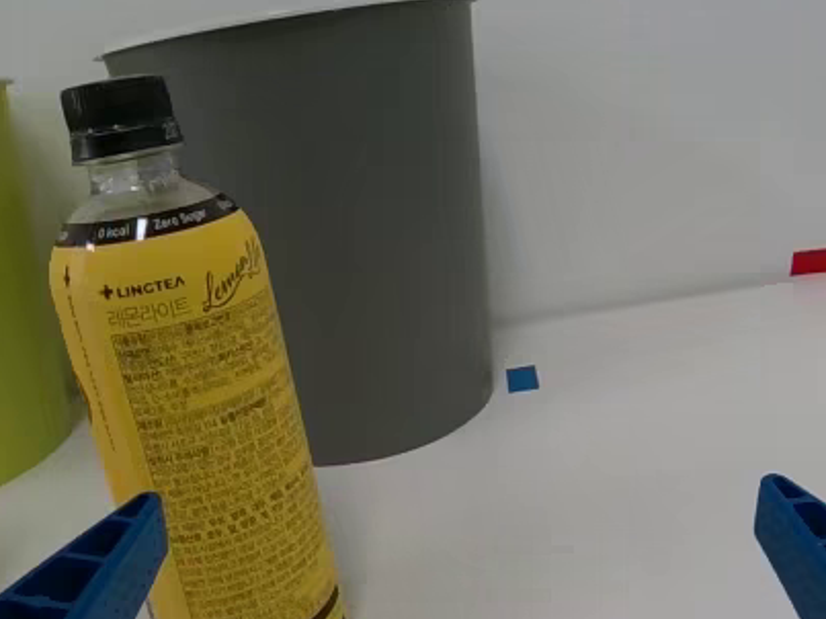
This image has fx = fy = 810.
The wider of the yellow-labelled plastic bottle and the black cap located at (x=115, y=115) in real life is the yellow-labelled plastic bottle.
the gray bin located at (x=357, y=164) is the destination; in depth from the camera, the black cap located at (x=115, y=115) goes farther
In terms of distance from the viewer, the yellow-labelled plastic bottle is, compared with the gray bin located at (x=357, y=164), closer.
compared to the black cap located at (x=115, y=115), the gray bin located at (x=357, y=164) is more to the right in this shot.
